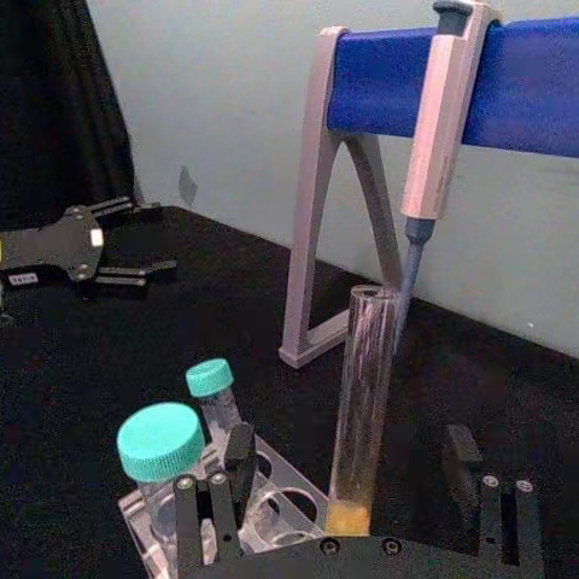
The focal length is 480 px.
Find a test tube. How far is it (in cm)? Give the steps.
Location: (373, 304)
Edge pixels: (339, 409), (384, 413)
Apparent span = sqrt((384 - 339)^2 + (413 - 409)^2) = 45 px
Physical span ≈ 1.7 cm
Depth = focal length * physical span / apparent span = 480 * 1.7 / 45 = 18.1 cm
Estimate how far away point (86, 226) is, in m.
0.383
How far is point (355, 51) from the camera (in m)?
0.340
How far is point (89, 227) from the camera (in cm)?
38.4
